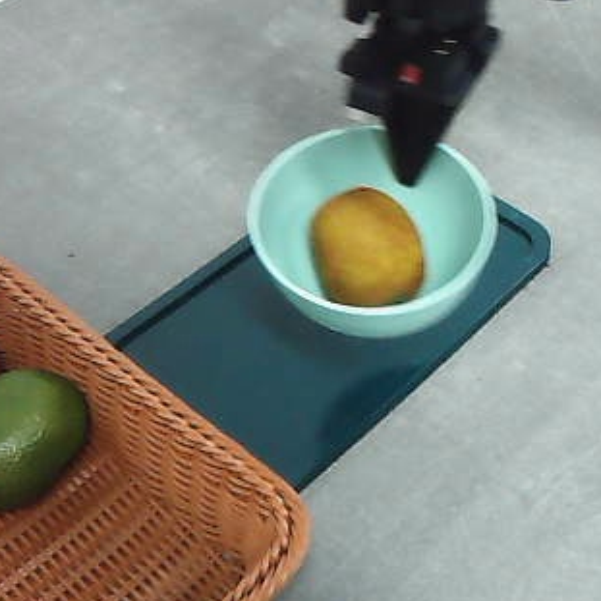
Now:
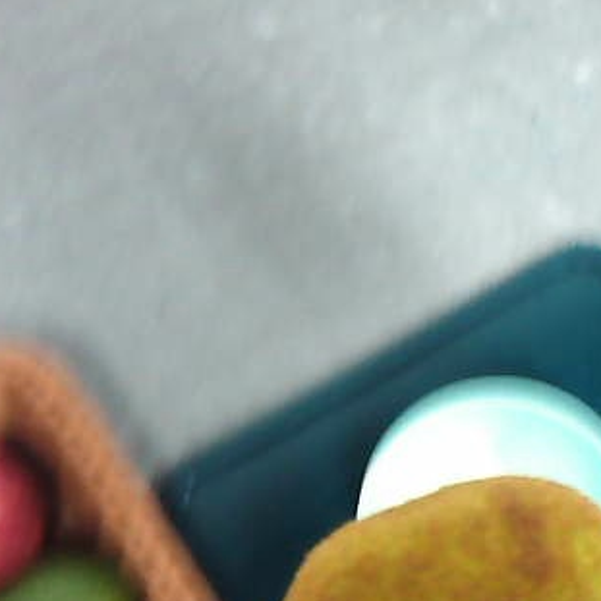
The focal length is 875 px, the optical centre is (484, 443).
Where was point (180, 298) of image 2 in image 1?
[85, 244]
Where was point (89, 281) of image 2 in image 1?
[14, 250]
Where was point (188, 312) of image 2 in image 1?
[93, 251]
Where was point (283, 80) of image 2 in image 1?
[136, 111]
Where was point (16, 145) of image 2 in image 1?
out of view
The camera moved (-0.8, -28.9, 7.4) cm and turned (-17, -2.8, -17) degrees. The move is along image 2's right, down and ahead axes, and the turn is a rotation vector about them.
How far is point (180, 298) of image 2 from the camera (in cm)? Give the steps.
Match in image 1: (85, 244)
Lens distortion: small
With the camera's turn undone = (85, 244) rotated by (17, 2.8, 17) degrees = (208, -169)
Shift in y = -169 - 298 = -467 px
Pixels from centre = -169 - 443 = -612 px
Depth = (focal length * move down - pixels from centre * move ahead) / shift = (875 * (-28.9) - (-612) * 7.4) / (-467) = (-25287.5 - (-4528.8)) / (-467) = -20758.7 / (-467) = 44.5 cm
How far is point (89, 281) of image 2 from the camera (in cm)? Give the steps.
Match in image 1: (14, 250)
Lens distortion: small
With the camera's turn undone = (14, 250) rotated by (17, 2.8, 17) degrees = (131, -185)
Shift in y = -185 - 281 = -466 px
Pixels from centre = -185 - 443 = -628 px
Depth = (focal length * move down - pixels from centre * move ahead) / shift = (875 * (-28.9) - (-628) * 7.4) / (-466) = (-25287.5 - (-4647.2)) / (-466) = -20640.3 / (-466) = 44.3 cm
